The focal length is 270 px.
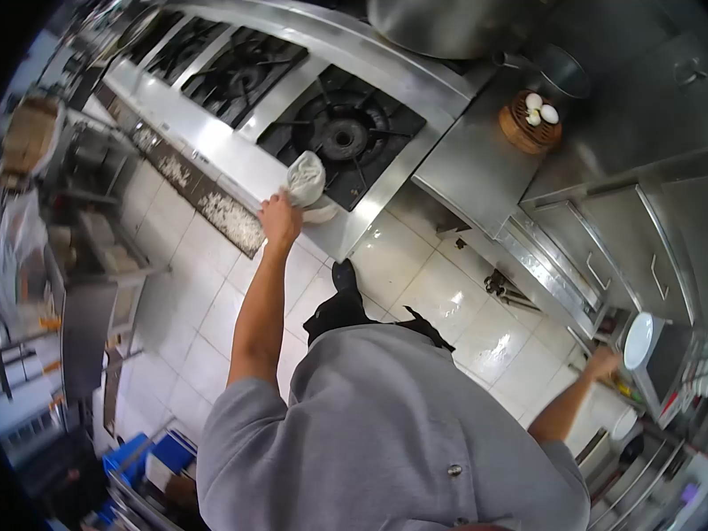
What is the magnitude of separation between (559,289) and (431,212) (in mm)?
796

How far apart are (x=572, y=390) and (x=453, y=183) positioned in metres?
0.519

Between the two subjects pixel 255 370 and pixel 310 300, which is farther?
pixel 310 300

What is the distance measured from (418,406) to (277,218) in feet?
1.343

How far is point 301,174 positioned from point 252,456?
1.751 feet

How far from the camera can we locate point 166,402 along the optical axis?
1.430 metres

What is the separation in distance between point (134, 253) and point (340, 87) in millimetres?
1556

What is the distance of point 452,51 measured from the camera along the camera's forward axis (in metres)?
0.455

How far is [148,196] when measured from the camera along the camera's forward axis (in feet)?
4.415

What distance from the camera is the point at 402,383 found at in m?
0.285

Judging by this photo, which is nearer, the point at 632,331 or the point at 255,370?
the point at 255,370

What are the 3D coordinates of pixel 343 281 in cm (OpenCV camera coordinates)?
(-4.9, 7.5, 131.0)

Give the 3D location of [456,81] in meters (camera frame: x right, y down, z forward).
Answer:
(0.220, -0.420, 0.479)

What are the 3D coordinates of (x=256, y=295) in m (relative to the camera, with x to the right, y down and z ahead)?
(-0.158, 0.047, 0.420)

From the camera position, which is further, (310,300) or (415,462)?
(310,300)

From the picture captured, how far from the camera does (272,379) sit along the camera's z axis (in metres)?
0.354

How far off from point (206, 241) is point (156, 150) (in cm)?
86.4

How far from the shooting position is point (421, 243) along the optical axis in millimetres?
1320

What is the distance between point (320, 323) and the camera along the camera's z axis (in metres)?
0.614

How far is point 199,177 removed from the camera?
4.577ft

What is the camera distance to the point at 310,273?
137.1 centimetres

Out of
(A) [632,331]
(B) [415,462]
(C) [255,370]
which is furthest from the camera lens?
(A) [632,331]

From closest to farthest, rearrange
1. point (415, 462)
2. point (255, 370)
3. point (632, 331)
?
point (415, 462), point (255, 370), point (632, 331)
